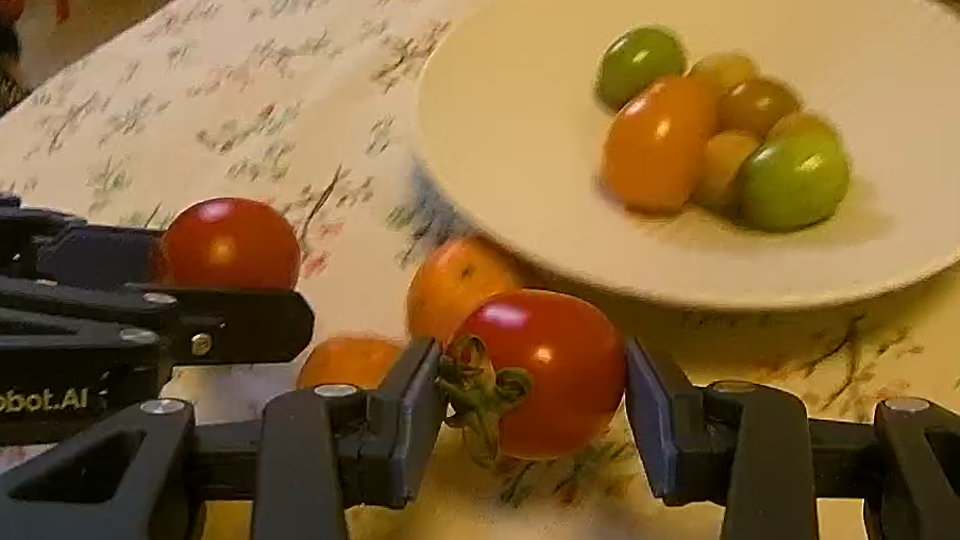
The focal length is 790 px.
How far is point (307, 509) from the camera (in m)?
0.068
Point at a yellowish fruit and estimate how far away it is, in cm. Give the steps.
Position in the image: (719, 184)
Endpoints: (707, 206), (739, 131)
Span in the image = √((739 - 707)² + (206 - 131)²) = 82 px
Actual span ≈ 2.7 cm
Distance = focal length × actual span / span in the image = 790 × 2.7 / 82 = 26.0 cm
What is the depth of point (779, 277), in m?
0.197
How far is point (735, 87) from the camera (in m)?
0.276
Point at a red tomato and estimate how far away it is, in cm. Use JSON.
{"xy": [222, 242], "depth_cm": 18.5}
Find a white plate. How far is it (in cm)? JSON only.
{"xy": [931, 117], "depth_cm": 25.6}
